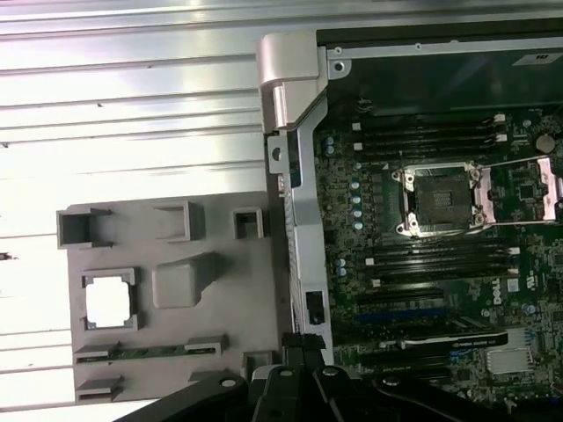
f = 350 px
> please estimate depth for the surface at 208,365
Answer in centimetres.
I'd estimate 36.2 cm.
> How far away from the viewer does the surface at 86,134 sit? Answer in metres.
It's roughly 0.375 m from the lens.
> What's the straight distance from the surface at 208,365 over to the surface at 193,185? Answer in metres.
About 0.191 m apart.
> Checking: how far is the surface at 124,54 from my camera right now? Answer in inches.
I'd say 14.9 in.
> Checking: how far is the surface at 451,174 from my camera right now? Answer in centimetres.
The surface at 451,174 sits about 36.1 cm away.
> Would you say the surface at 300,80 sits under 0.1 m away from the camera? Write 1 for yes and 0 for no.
0
